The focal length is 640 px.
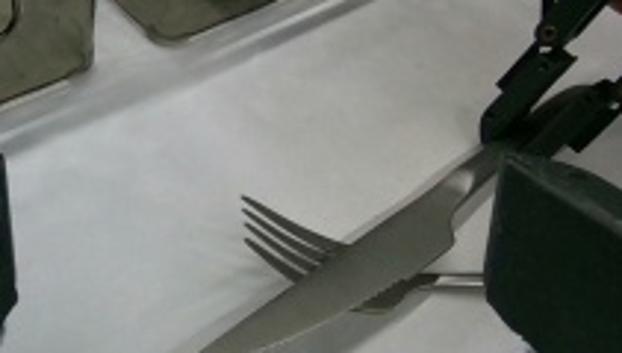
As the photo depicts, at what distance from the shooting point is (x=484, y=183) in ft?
0.804

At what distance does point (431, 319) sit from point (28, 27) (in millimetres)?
160

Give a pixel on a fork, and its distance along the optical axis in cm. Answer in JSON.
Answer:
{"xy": [281, 236], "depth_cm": 21.1}

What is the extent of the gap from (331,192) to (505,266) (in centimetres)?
13.3

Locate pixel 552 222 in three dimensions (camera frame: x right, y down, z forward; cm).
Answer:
(3.0, 0.6, 8.9)

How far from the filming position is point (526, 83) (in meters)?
0.245

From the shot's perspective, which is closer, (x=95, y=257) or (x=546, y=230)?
(x=546, y=230)

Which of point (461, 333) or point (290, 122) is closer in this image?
point (461, 333)

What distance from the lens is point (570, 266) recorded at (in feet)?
0.284

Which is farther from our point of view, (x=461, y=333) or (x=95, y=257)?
(x=461, y=333)

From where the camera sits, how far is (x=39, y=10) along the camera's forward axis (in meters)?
0.198

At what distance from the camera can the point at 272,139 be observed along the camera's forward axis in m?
0.241

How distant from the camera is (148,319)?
7.13 inches

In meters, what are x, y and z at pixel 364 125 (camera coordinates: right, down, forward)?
(0.020, -0.020, 0.258)

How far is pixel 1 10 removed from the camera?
24.2 centimetres

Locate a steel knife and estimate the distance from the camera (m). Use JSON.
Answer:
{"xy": [340, 277], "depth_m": 0.198}

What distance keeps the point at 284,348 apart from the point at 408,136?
0.108m

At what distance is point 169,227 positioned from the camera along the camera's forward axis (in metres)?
0.202

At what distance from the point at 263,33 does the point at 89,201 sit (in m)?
0.119
